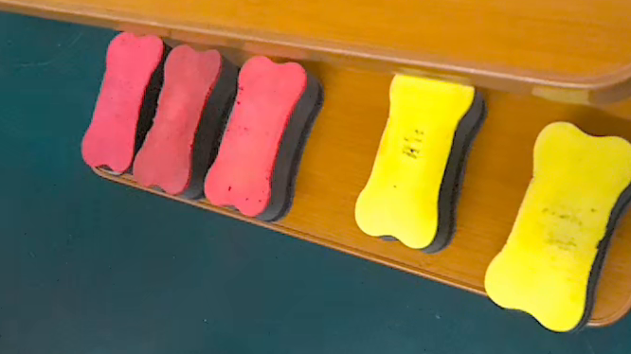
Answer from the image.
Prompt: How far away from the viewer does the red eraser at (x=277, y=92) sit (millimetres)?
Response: 303

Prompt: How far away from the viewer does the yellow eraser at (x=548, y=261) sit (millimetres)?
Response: 236

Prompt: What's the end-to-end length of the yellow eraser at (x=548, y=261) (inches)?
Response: 2.6

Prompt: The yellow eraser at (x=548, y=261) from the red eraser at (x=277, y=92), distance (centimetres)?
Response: 14.4

